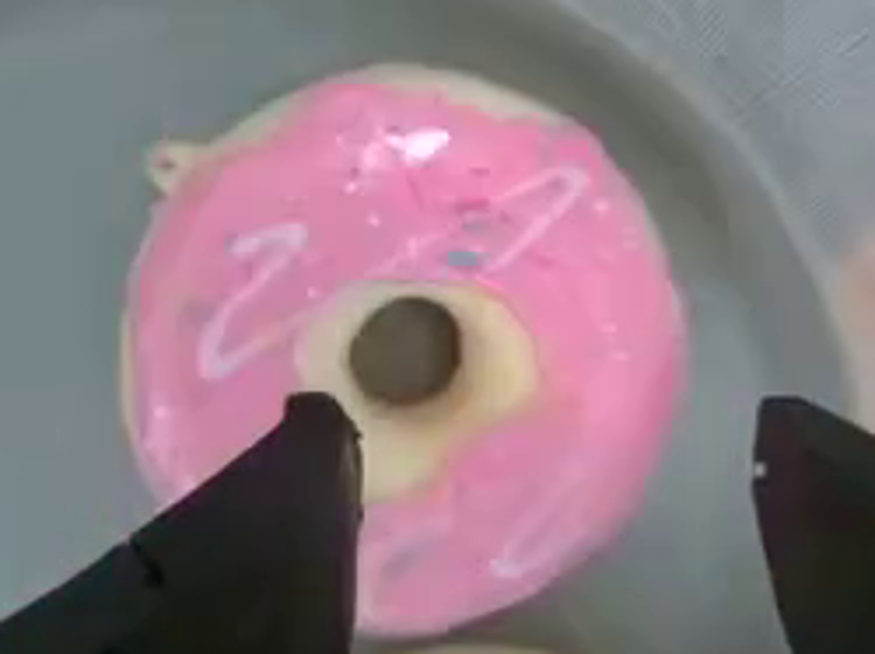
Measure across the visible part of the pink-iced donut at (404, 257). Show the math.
Real span: about 7.7 cm
Edges: (297, 95), (501, 605)
Span in the image = sqrt((501 - 297)^2 + (605 - 95)^2) = 549 px
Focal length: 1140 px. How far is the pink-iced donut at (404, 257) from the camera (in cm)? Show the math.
Depth = focal length * real span / span in the image = 1140 * 7.7 / 549 = 16.0 cm
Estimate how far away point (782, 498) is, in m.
0.10
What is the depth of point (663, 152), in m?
0.19
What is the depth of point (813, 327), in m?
0.20
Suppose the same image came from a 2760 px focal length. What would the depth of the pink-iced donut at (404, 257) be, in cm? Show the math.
Depth = focal length * real span / span in the image = 2760 * 7.7 / 549 = 38.7 cm
